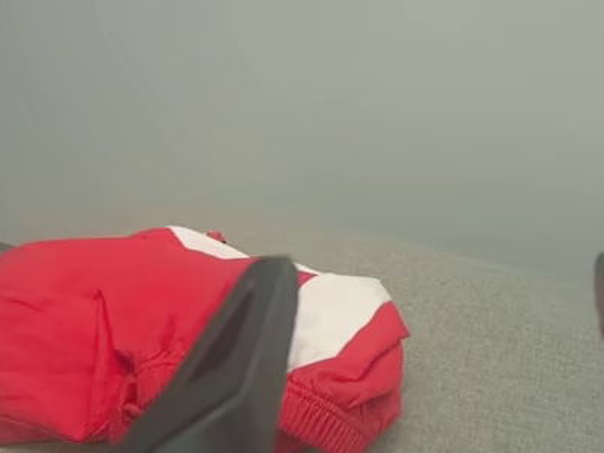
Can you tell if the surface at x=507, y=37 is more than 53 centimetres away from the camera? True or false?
true
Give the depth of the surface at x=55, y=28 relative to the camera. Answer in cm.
93.3
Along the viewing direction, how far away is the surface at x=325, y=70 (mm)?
805
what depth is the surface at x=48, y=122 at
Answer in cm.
98.8
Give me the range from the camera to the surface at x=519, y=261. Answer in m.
0.784
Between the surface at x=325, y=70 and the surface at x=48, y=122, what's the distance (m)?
0.379
